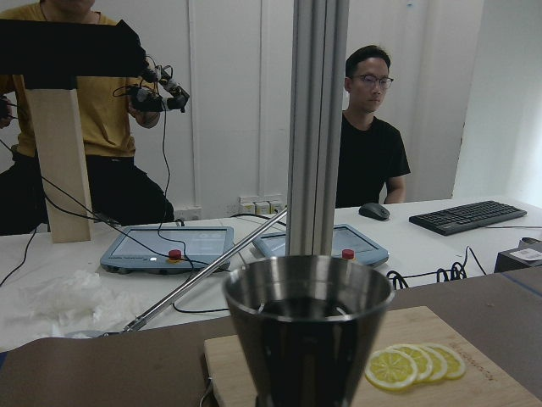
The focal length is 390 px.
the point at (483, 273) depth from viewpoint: 956 millimeters.
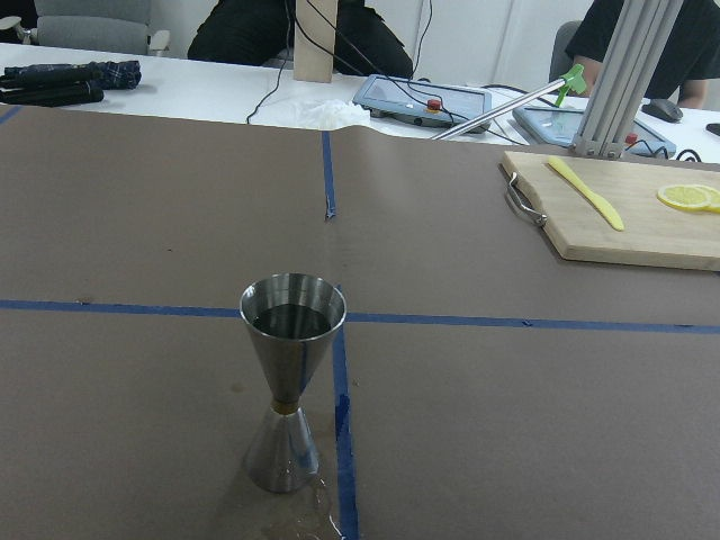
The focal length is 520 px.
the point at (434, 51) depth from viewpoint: 2522 millimeters.
